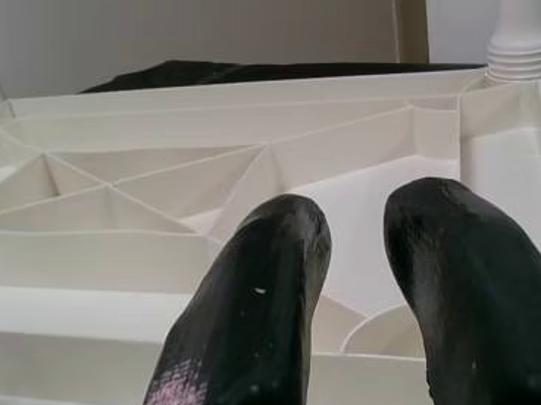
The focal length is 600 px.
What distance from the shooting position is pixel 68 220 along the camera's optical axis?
13.00 inches

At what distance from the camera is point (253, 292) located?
0.07m

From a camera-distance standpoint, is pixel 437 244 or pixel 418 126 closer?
pixel 437 244

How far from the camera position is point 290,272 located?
0.07 metres

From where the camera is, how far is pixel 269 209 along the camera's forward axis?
0.290ft

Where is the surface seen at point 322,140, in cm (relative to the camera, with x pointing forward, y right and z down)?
(35.1, 3.1, -3.7)

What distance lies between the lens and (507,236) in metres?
0.07

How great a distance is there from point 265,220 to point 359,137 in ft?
0.90

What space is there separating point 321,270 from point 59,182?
13.70 inches

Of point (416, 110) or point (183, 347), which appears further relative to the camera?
point (416, 110)

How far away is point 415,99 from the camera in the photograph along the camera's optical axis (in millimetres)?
362

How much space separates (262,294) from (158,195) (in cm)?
27.8

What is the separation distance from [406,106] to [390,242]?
0.912ft

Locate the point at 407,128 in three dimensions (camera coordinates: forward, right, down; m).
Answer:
(0.349, 0.082, -0.044)

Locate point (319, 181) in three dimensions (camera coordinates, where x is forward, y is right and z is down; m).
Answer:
(0.348, 0.029, -0.013)

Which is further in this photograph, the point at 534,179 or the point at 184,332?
the point at 534,179

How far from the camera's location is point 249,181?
1.076ft

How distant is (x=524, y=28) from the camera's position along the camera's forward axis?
0.39 meters

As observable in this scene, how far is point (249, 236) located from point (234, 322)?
16 millimetres

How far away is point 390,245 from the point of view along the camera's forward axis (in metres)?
0.10
